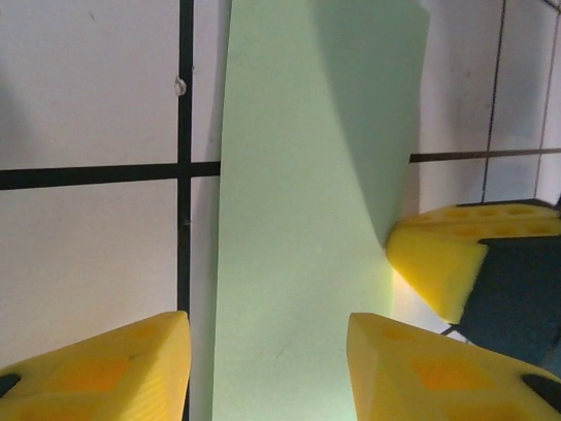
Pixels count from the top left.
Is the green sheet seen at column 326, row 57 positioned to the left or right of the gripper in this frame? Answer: Right
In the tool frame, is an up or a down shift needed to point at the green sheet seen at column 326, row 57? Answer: Up
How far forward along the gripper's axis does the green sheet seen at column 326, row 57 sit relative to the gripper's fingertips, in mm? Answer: 71 mm
